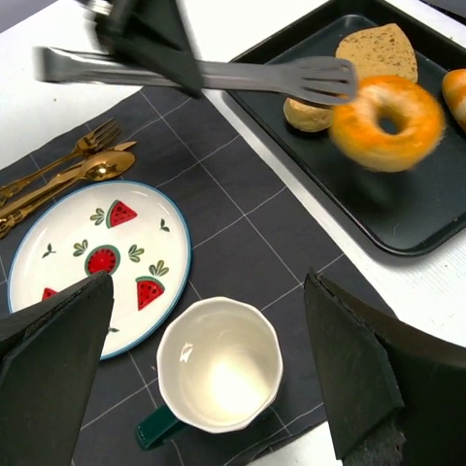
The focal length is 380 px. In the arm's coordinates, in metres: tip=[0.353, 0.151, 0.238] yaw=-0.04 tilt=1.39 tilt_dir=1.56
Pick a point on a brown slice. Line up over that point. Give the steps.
Brown slice: pixel (381, 50)
Spot straight below the gripper: (254, 363)
Offset right in the picture ≈ 0.163 m
Offset up in the picture ≈ 0.359 m
Picture right, in the arm's axes = (cos(yaw), sin(yaw)) = (cos(-0.04), sin(-0.04)) = (0.999, -0.040)
Picture up, in the arm's axes = (-sin(yaw), cos(yaw)) = (0.040, 0.999)
Move = offset right * picture right + offset up * picture up = 0.163 * (0.999, -0.040) + 0.359 * (0.040, 0.999) = (0.177, 0.352) m
Target = tip + move = (0.353, 0.151) + (0.177, 0.352) = (0.530, 0.503) m
Length of the move = sqrt(0.177^2 + 0.352^2) = 0.394 m
Lined up to begin with (within 0.02 m)? 0.394 >= 0.02, so no
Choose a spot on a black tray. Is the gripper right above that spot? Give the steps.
Black tray: pixel (411, 211)
Spot straight below the gripper: (254, 363)
Offset right in the picture ≈ 0.159 m
Offset up in the picture ≈ 0.151 m
Picture right, in the arm's axes = (cos(yaw), sin(yaw)) = (cos(-0.04), sin(-0.04)) = (0.999, -0.040)
Picture up, in the arm's axes = (-sin(yaw), cos(yaw)) = (0.040, 0.999)
Move = offset right * picture right + offset up * picture up = 0.159 * (0.999, -0.040) + 0.151 * (0.040, 0.999) = (0.165, 0.144) m
Target = tip + move = (0.353, 0.151) + (0.165, 0.144) = (0.518, 0.295) m
Length of the move = sqrt(0.165^2 + 0.144^2) = 0.219 m
Lined up (within 0.02 m)? 0.219 >= 0.02, so no
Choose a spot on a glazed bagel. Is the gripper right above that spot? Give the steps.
Glazed bagel: pixel (393, 97)
Spot straight below the gripper: (254, 363)
Offset right in the picture ≈ 0.133 m
Offset up in the picture ≈ 0.205 m
Picture right, in the arm's axes = (cos(yaw), sin(yaw)) = (cos(-0.04), sin(-0.04)) = (0.999, -0.040)
Picture up, in the arm's axes = (-sin(yaw), cos(yaw)) = (0.040, 0.999)
Move = offset right * picture right + offset up * picture up = 0.133 * (0.999, -0.040) + 0.205 * (0.040, 0.999) = (0.141, 0.199) m
Target = tip + move = (0.353, 0.151) + (0.141, 0.199) = (0.494, 0.350) m
Length of the move = sqrt(0.141^2 + 0.199^2) = 0.244 m
Lined up (within 0.02 m)? 0.244 >= 0.02, so no
